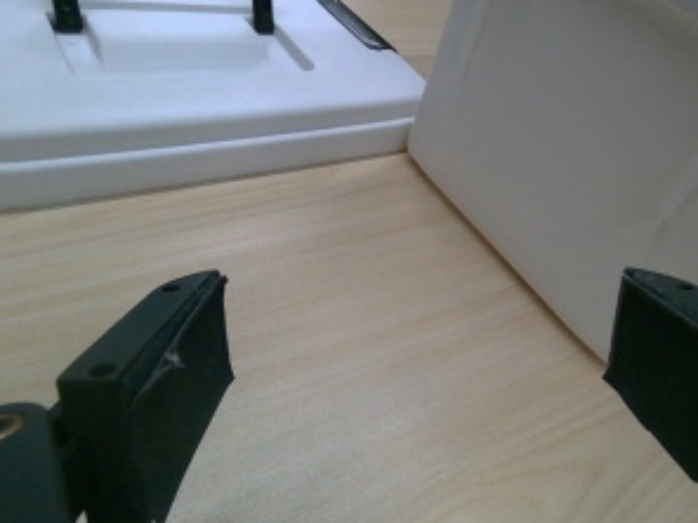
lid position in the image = (107, 100)
